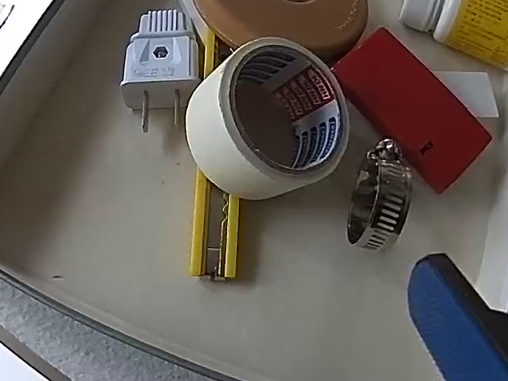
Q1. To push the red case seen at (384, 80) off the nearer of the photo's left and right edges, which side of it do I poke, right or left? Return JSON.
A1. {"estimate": "left"}

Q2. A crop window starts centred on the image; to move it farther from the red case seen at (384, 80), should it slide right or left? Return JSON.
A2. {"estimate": "left"}

